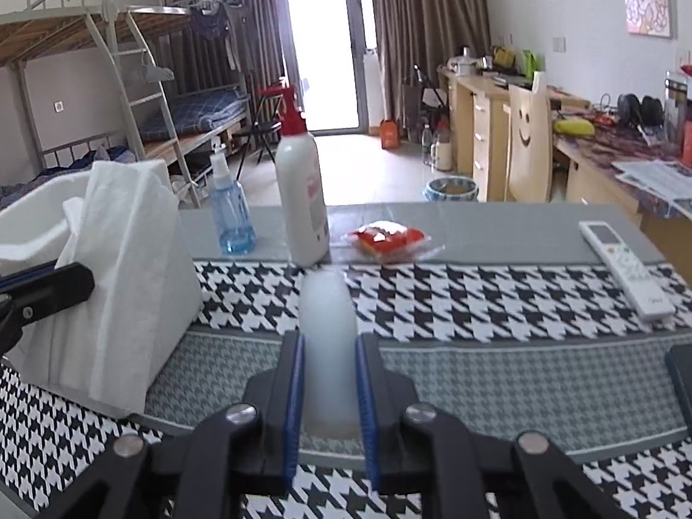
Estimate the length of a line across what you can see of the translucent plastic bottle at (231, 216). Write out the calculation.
Real span ≈ 13.3 cm
Endpoints: (218, 151), (240, 254)
Span in pixels = sqrt((240 - 218)^2 + (254 - 151)^2) = 105 px
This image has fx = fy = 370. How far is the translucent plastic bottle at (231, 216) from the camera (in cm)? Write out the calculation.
Distance from the camera = focal length * real span / span in pixels = 370 * 13.3 / 105 = 46.9 cm
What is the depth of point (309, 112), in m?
3.957
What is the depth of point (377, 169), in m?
2.915
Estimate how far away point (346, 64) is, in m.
3.626
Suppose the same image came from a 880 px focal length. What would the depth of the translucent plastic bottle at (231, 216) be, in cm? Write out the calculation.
Distance from the camera = focal length * real span / span in pixels = 880 * 13.3 / 105 = 111.5 cm
